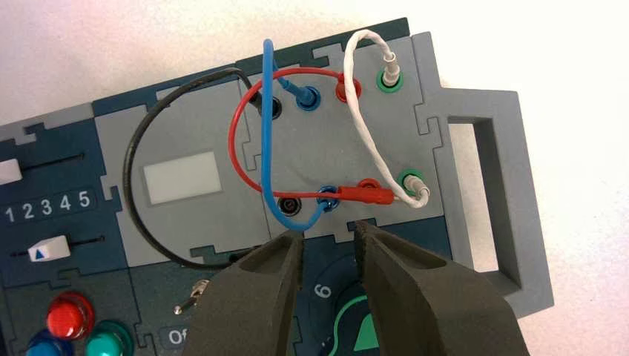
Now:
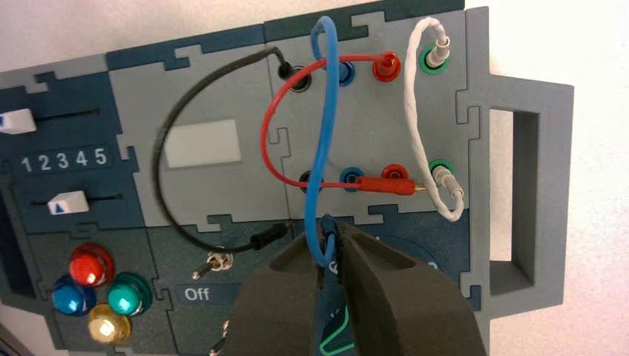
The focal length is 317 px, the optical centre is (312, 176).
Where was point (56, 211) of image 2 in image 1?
[36, 258]
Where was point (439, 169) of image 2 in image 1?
[409, 177]
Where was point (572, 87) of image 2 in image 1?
[515, 93]
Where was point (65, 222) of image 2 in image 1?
[45, 271]
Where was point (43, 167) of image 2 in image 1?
[26, 215]
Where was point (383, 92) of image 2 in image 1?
[348, 112]
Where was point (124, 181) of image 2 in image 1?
[107, 221]
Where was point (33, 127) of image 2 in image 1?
[19, 177]
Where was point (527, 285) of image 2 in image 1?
[516, 289]
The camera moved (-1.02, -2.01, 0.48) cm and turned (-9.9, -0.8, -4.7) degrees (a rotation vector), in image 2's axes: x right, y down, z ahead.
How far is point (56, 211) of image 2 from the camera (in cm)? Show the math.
In image 1: (36, 258)
Lens distortion: small
With the camera's turn undone = (36, 258) rotated by (9.9, 0.8, 4.7) degrees = (46, 179)
Disparity in y = 179 − 211 = -32 px
Pixels from centre = 179 − 176 = 3 px
Depth = (focal length × move down − pixels from centre × move ahead) / disparity = (317 × (-2.01) − 3 × 0.48) / (-32) = (-637.17 − 1.44) / (-32) = -638.61 / (-32) = 20.0 cm
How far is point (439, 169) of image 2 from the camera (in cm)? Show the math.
In image 1: (409, 177)
Lens distortion: small
With the camera's turn undone = (409, 177) rotated by (9.9, 0.8, 4.7) degrees = (417, 130)
Disparity in y = 130 − 169 = -39 px
Pixels from centre = 130 − 176 = -46 px
Depth = (focal length × move down − pixels from centre × move ahead) / disparity = (317 × (-2.01) − (-46) × 0.48) / (-39) = (-637.17 − (-22.08)) / (-39) = -615.09 / (-39) = 15.8 cm
